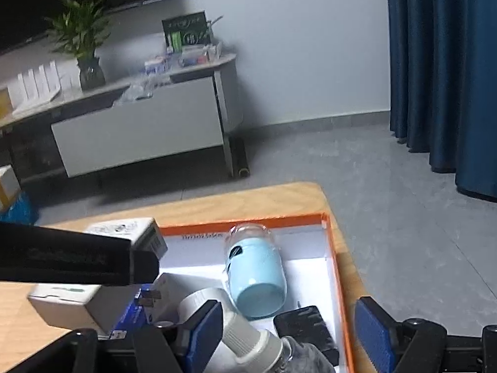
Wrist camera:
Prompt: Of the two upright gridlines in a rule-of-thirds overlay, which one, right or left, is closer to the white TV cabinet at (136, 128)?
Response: Left

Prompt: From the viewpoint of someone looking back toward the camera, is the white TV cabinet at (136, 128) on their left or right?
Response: Right

